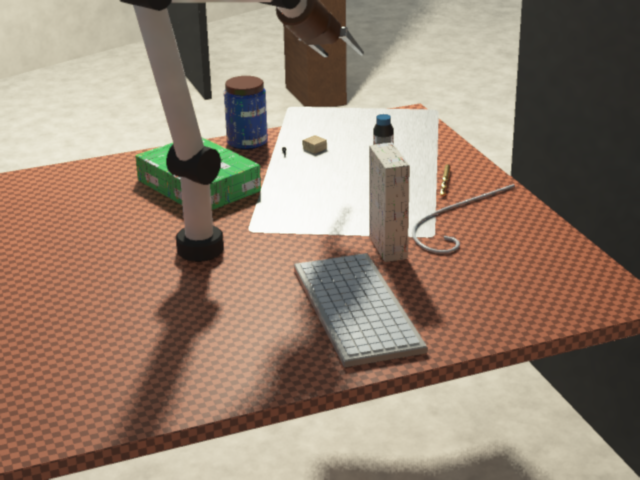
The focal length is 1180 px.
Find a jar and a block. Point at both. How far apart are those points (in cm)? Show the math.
Jar: pixel (245, 112), depth ≈ 238.9 cm
Block: pixel (314, 144), depth ≈ 239.9 cm
Offset across the image ≈ 15.3 cm
Depth offset = 239.9 - 238.9 = 1.0 cm
Straight-line distance = √(offset across the image² + depth offset²) = √(15.3² + 1.0²) = 15.3 cm
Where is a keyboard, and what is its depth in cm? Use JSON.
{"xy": [359, 310], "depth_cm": 185.0}
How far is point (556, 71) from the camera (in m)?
2.547
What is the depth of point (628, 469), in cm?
256.3
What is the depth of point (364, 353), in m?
1.747
